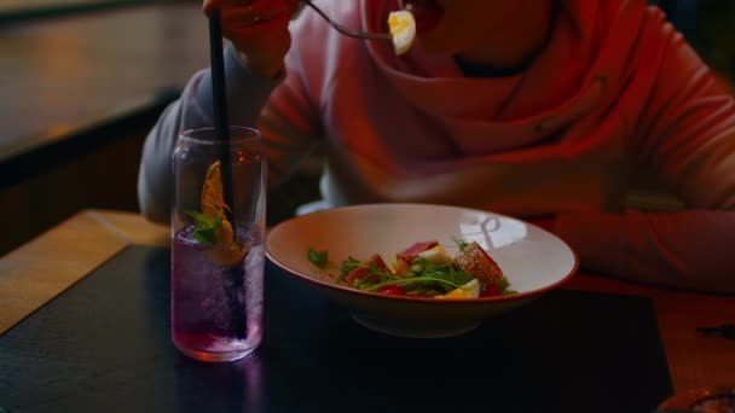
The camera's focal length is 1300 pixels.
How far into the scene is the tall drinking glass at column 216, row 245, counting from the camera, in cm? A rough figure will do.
84 cm

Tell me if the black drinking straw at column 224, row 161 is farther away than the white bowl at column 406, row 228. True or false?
false

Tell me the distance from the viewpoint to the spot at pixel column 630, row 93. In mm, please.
1155 mm

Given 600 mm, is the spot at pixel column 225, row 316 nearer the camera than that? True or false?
false

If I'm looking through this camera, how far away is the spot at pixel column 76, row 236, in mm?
1110 mm

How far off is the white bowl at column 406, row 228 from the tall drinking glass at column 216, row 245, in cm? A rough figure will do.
23 cm

